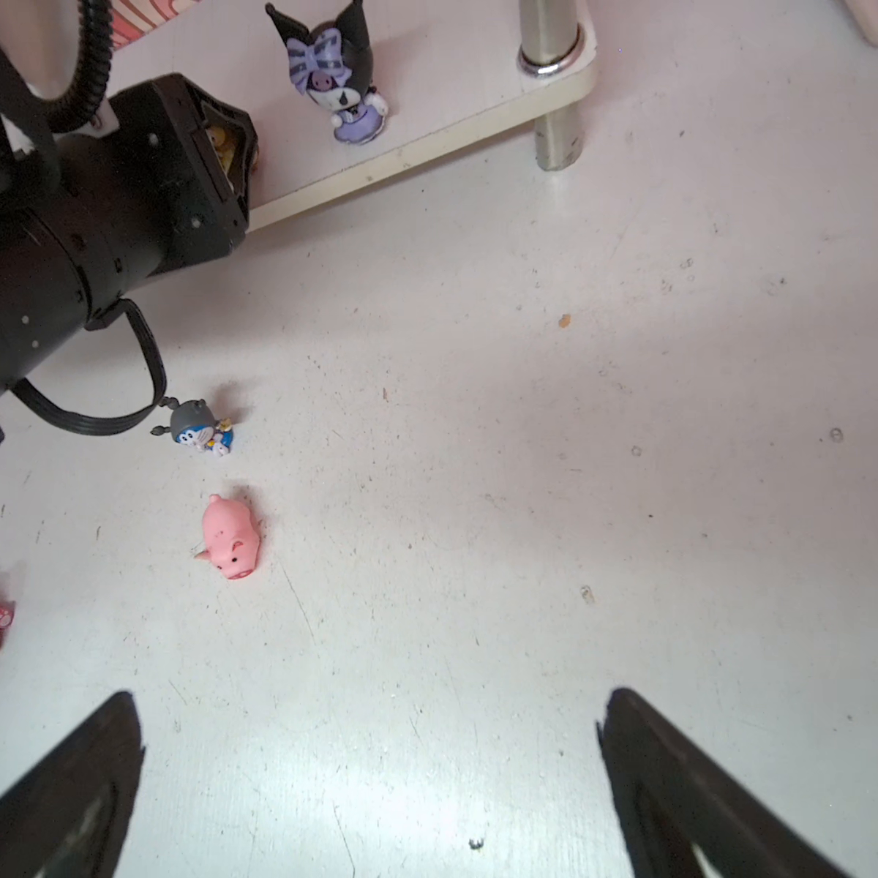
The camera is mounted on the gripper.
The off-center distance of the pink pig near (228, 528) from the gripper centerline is 0.089 m to the left.
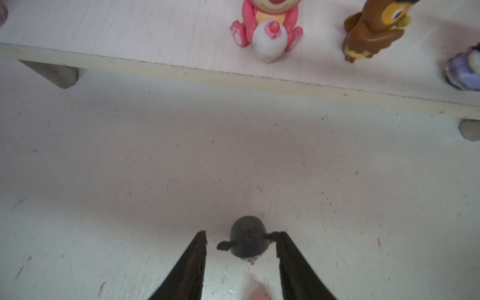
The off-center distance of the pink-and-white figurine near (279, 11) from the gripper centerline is 0.022 m to the right.
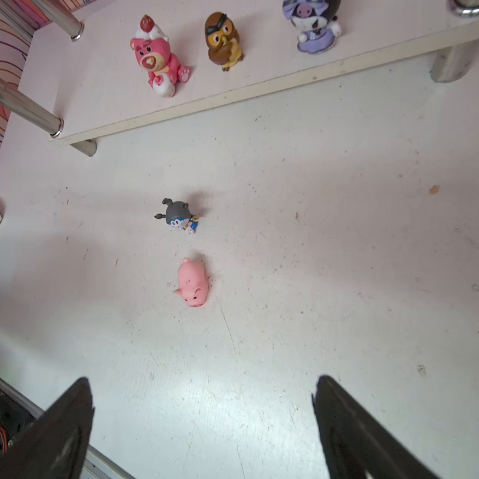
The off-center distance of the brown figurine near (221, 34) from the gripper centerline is 0.016 m to the right.
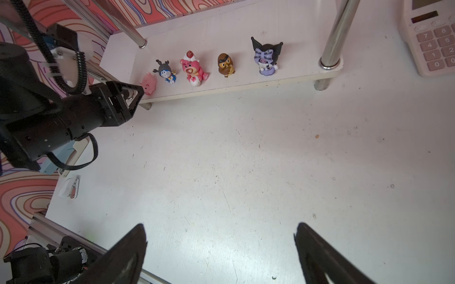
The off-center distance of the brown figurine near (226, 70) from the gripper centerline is 0.011 m to the right.
